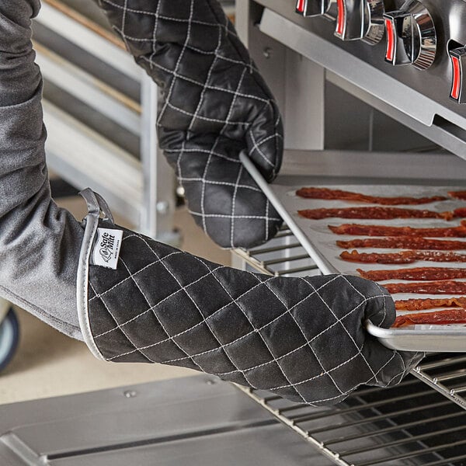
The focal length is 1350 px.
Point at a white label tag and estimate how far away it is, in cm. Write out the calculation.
Position in the image: (107, 248)
Edges: (103, 266), (110, 230)
Apparent size = sqrt((110 - 103)^2 + (266 - 230)^2) = 37 px
True size ≈ 3.9 cm
Distance from the camera = focal length * true size / apparent size = 1350 * 3.9 / 37 = 142.3 cm
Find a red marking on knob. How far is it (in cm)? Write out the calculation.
Position in the image: (456, 78)
Edges: (456, 57), (456, 99)
Apparent size = 99 - 57 = 42 px
True size ≈ 4.7 cm
Distance from the camera = focal length * true size / apparent size = 1350 * 4.7 / 42 = 151.1 cm
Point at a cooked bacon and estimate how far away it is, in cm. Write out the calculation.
Position in the image: (363, 196)
Edges: (296, 192), (443, 199)
Apparent size = sqrt((443 - 296)^2 + (199 - 192)^2) = 147 px
True size ≈ 20.8 cm
Distance from the camera = focal length * true size / apparent size = 1350 * 20.8 / 147 = 191.0 cm
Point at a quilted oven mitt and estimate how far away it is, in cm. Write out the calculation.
Position in the image: (231, 318)
Edges: (78, 278), (415, 362)
Apparent size = sqrt((415 - 78)^2 + (362 - 278)^2) = 347 px
True size ≈ 37.5 cm
Distance from the camera = focal length * true size / apparent size = 1350 * 37.5 / 347 = 145.9 cm
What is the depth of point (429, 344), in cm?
136.5
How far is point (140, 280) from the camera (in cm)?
143.5
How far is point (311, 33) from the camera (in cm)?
184.2
